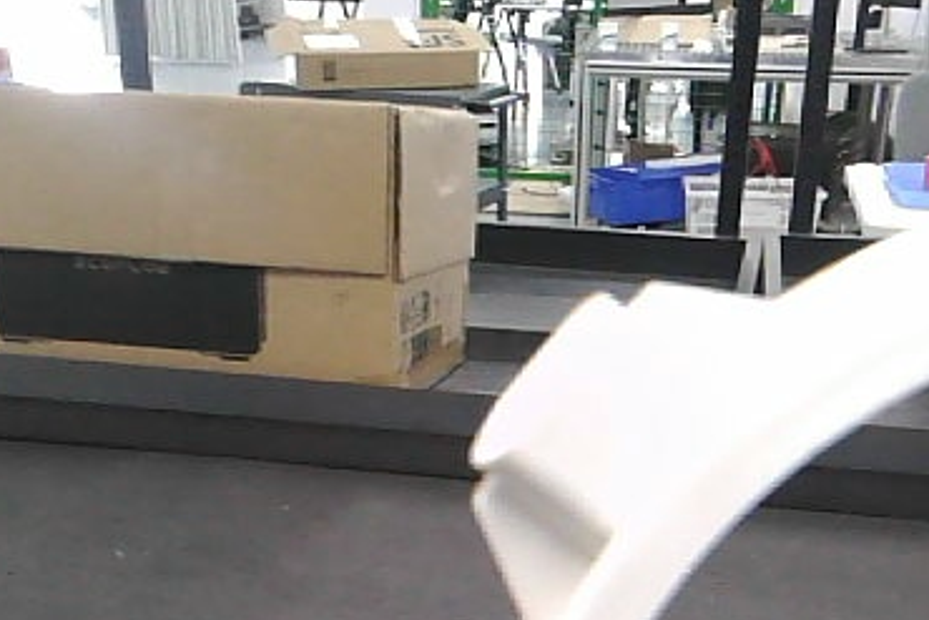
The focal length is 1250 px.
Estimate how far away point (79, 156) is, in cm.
97.9
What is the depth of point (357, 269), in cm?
97.2
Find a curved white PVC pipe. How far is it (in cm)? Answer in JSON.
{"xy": [661, 412], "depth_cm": 8.8}
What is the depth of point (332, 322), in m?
0.993
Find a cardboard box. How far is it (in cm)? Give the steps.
Location: (159, 229)
Endpoints: (151, 362), (165, 97)
Apparent size = √((165 - 151)² + (362 - 97)²) = 265 px
True size ≈ 21.4 cm
Depth = focal length × true size / apparent size = 1250 × 21.4 / 265 = 100.9 cm
